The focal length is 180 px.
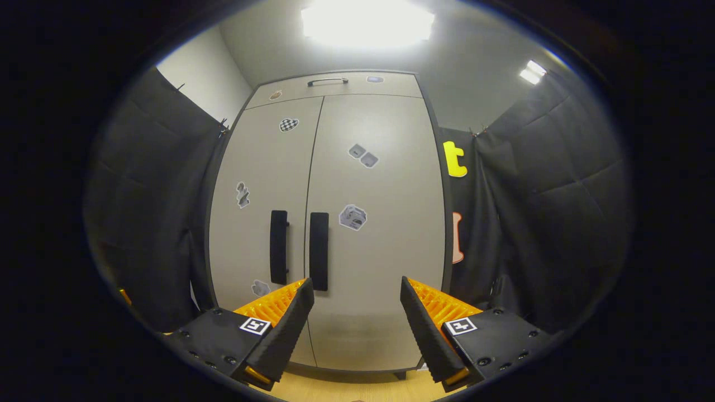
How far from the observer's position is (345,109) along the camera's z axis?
1.095 feet

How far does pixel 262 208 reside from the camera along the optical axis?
0.30 metres

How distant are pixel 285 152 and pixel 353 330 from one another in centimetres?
39.8

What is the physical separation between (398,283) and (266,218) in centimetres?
25.8

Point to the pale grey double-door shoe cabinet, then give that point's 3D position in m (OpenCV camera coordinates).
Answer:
(334, 212), at (-0.038, 0.013, 0.287)

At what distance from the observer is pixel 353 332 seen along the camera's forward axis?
0.783 feet

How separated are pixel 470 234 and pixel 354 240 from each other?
2.496 feet

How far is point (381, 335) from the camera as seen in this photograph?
233mm

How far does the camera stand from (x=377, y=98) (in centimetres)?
33.7

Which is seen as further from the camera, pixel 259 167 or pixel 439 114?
pixel 439 114

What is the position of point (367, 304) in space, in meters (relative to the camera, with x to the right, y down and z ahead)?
(0.015, 0.182, 0.251)

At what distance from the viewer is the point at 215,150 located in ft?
3.32

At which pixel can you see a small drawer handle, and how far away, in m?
[327,81], 0.368 m

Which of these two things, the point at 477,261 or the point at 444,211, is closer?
the point at 444,211

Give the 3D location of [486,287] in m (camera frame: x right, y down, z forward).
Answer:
(0.646, 0.470, 0.644)

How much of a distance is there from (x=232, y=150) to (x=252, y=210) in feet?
0.62

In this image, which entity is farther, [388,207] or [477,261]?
[477,261]

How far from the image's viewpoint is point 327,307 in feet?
0.83

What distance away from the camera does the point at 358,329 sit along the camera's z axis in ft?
0.79
